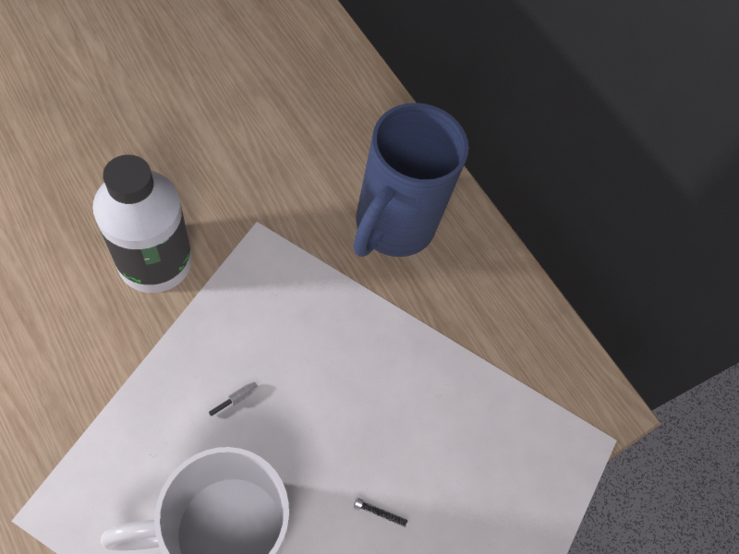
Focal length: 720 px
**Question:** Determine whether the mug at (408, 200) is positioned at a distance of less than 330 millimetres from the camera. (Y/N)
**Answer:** N

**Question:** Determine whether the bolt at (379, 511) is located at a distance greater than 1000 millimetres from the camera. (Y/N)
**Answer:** N

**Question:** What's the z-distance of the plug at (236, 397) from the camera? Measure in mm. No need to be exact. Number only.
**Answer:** 527

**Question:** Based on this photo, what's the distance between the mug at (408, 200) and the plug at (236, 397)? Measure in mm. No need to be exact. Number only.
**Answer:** 192

